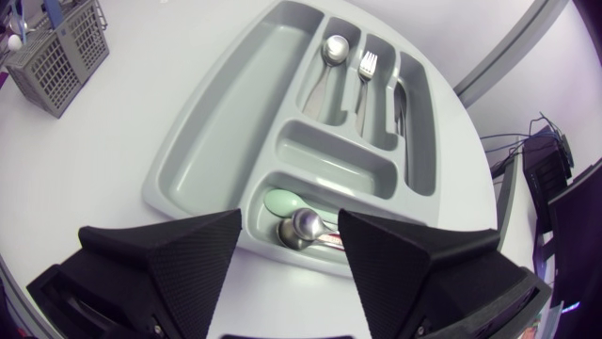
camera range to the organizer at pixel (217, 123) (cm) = 22.1
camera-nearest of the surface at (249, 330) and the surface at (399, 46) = surface at (249, 330)
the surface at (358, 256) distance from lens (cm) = 8.6
